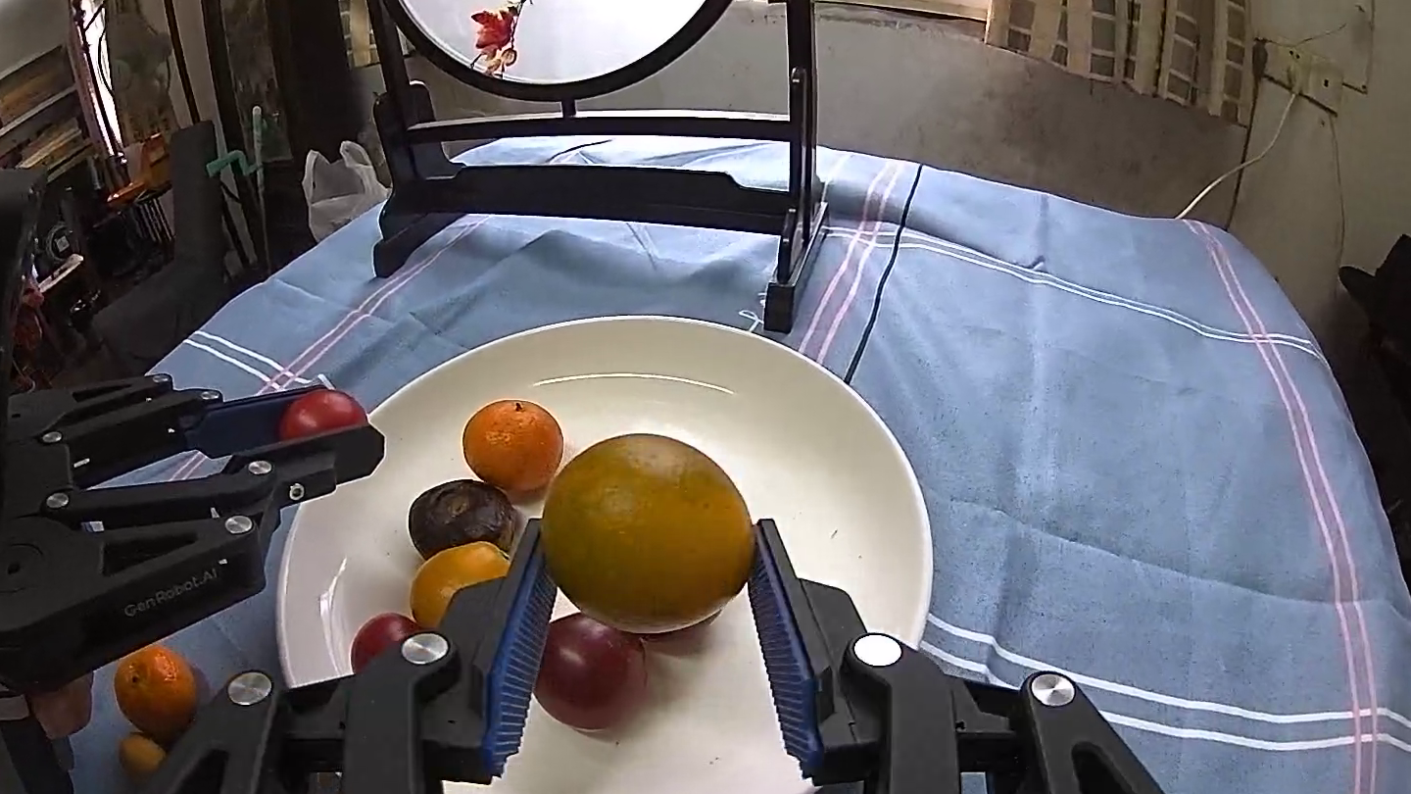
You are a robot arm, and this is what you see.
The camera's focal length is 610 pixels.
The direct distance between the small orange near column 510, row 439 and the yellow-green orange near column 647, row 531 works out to 0.154 m.
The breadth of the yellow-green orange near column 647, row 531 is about 0.038 m.
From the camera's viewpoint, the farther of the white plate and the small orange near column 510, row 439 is the small orange.
